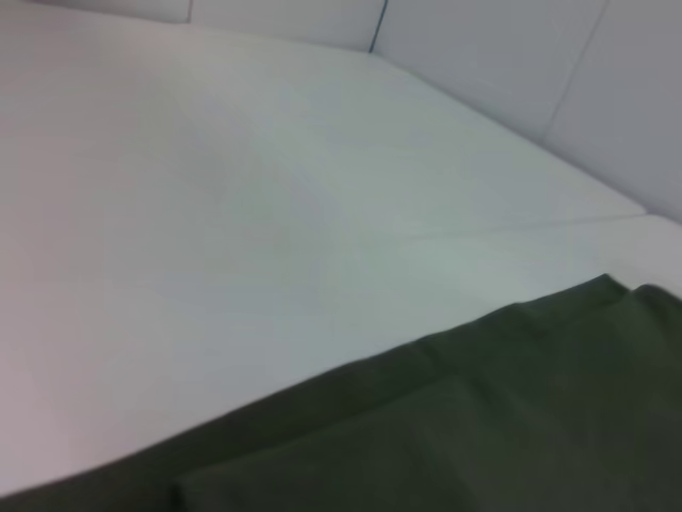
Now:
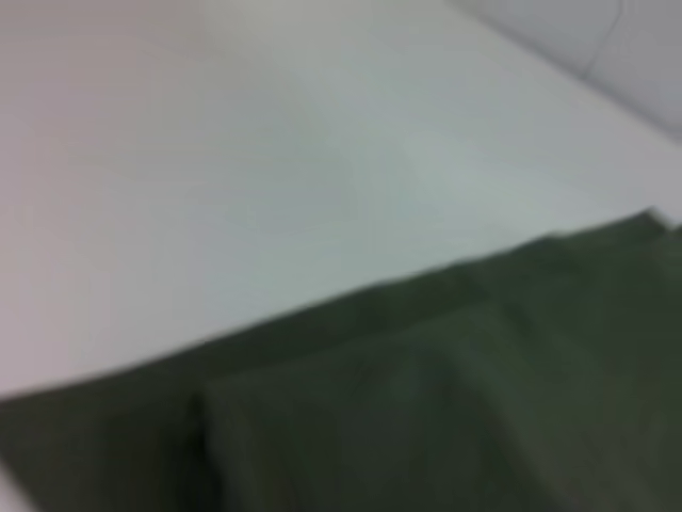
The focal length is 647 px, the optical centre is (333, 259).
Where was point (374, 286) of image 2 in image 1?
[347, 365]
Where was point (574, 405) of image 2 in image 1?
[538, 478]
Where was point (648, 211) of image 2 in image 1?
[606, 275]
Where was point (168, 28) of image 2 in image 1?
[147, 110]
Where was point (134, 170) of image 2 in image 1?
[116, 259]
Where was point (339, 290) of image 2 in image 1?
[314, 372]
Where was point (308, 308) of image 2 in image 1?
[284, 392]
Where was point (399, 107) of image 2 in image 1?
[368, 179]
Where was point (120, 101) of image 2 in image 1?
[102, 189]
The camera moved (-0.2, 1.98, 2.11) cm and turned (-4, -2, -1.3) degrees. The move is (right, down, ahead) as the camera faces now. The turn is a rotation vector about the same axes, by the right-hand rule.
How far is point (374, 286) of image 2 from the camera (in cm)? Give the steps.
Same point in image 1: (347, 365)
Lens distortion: small
Corrected for the turn = (347, 365) rotated by (4, 2, 1.3) degrees = (368, 320)
Parallax in y = 320 - 286 = 34 px
Pixels from centre = 320 - 259 = 61 px
Depth = (focal length * move down - pixels from centre * move ahead) / parallax = (647 * 1.98 - 61 * 2.11) / 34 = (1281.06 - 128.71) / 34 = 1152.35 / 34 = 33.9 cm
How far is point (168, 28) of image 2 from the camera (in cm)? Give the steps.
Same point in image 1: (147, 110)
Lens distortion: small
Corrected for the turn = (147, 110) rotated by (4, 2, 1.3) degrees = (172, 59)
Parallax in y = 59 - 28 = 31 px
Pixels from centre = 59 - 259 = -200 px
Depth = (focal length * move down - pixels from centre * move ahead) / parallax = (647 * 1.98 - (-200) * 2.11) / 31 = (1281.06 - (-422)) / 31 = 1703.06 / 31 = 54.9 cm
